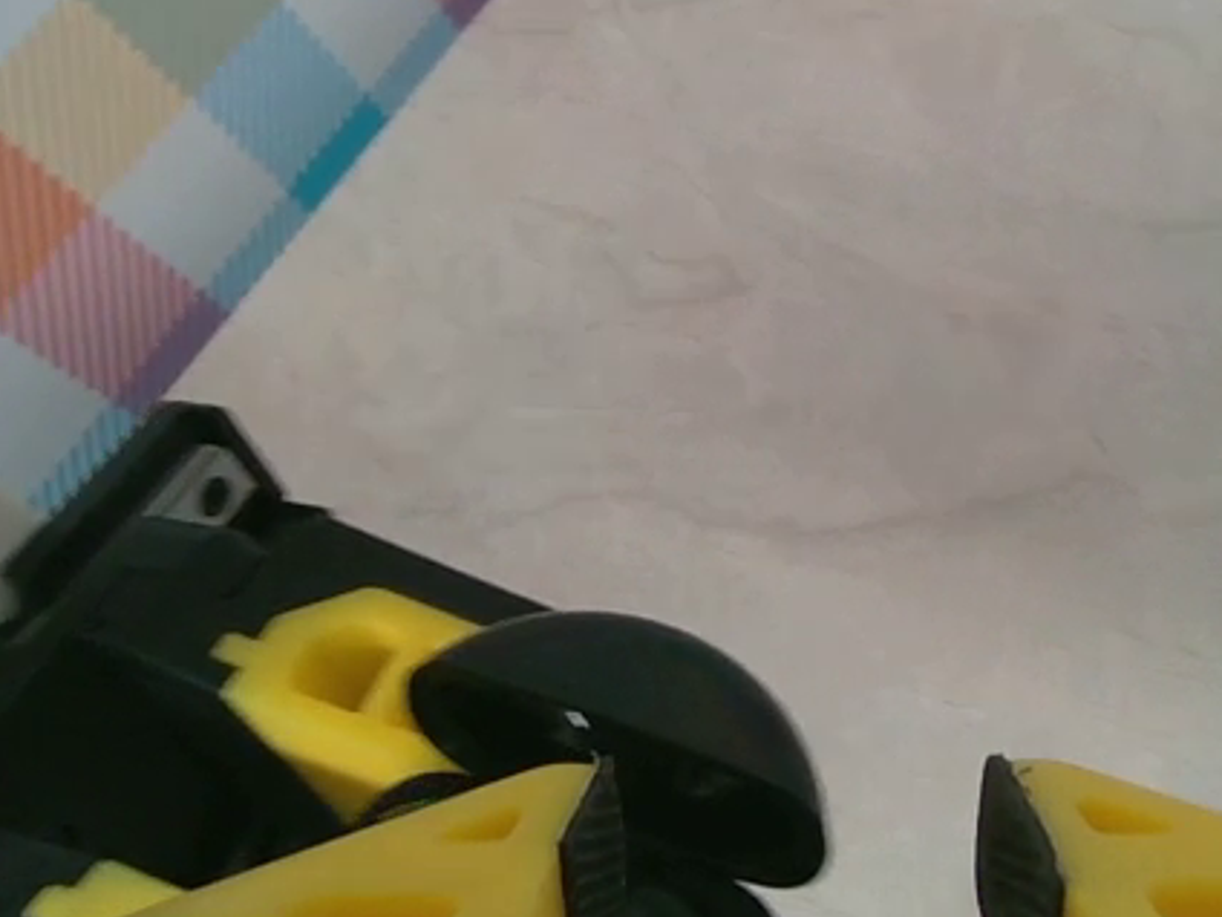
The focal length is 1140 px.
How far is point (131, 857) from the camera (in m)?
0.137
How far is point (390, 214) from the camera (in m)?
0.681
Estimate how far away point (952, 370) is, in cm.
48.3
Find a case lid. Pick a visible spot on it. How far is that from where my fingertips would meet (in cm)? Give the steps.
Where the fingertips would meet: pixel (797, 820), depth ≈ 9.3 cm
Case lid: pixel (626, 731), depth ≈ 11.3 cm
Forward = object depth − fingertip depth = 11.3 − 9.3 = 2.0 cm
Right of the fingertips ≈ -1.7 cm
Down from the fingertips ≈ -0.1 cm
Distance = √(forward² + right² + down²) = √(2.0² + (-1.7)² + (-0.1)²) = 2.6 cm
